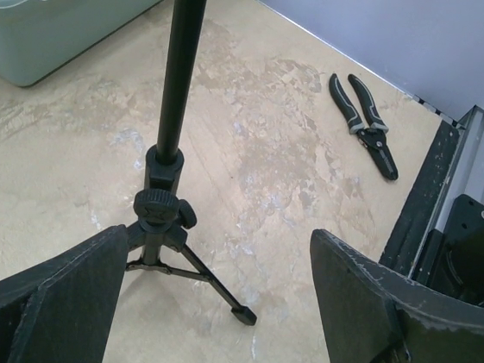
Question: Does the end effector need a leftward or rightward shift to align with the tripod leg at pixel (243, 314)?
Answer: Right.

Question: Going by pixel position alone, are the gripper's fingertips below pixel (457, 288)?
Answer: No.

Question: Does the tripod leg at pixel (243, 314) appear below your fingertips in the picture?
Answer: Yes.

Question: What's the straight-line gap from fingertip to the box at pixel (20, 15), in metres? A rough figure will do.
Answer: 0.29 m.

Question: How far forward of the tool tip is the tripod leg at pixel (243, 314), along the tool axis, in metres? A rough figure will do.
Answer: 0.04 m.

